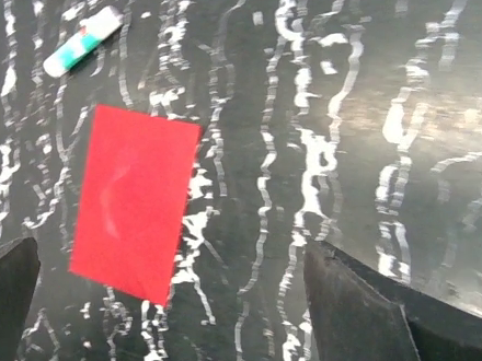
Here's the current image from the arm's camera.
The fingertips would come level with the glue stick after a forward move of 0.30 meters.
Measured left/right from the fingertips, the glue stick sits 0.06 meters to the left.
